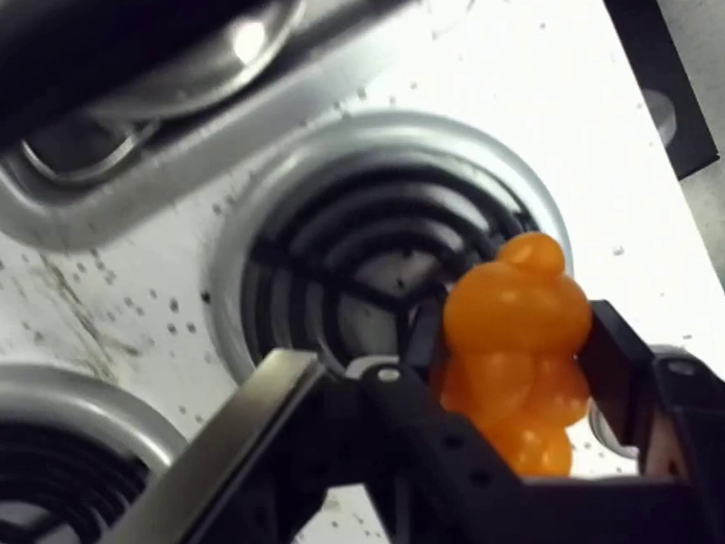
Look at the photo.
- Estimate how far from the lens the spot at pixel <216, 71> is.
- The depth is 20.9 centimetres.
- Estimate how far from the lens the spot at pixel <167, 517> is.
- The depth is 8.8 centimetres.
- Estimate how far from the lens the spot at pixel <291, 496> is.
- The depth is 10.5 centimetres.
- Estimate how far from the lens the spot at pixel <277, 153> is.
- The depth is 22.2 centimetres.
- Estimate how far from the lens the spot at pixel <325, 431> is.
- The depth is 11.1 centimetres.
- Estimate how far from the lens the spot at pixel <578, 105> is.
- The depth is 21.8 centimetres.
